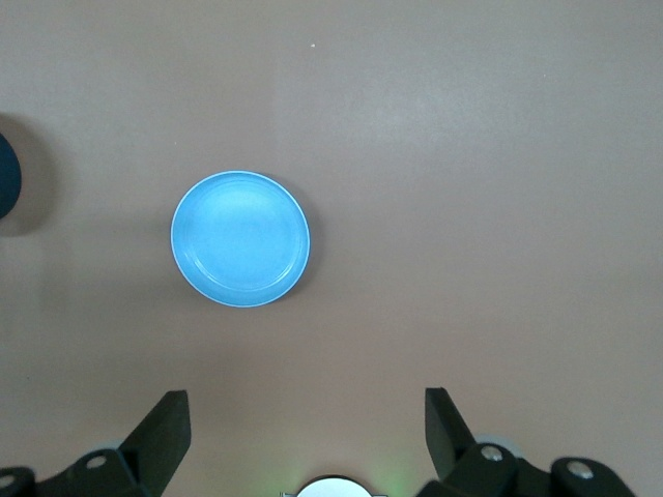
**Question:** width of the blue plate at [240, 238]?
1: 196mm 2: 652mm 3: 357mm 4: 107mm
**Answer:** 1

